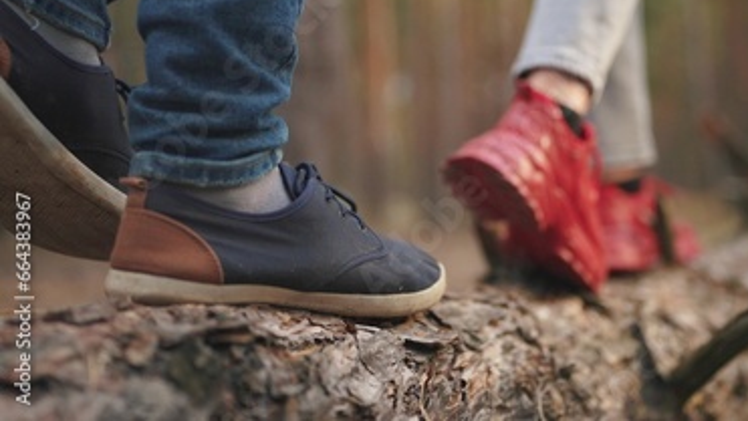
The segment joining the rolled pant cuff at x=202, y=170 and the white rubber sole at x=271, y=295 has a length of 5.3 inches.
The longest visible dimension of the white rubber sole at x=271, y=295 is 11.3 inches.
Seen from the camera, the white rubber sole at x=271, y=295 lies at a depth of 45.6 inches.
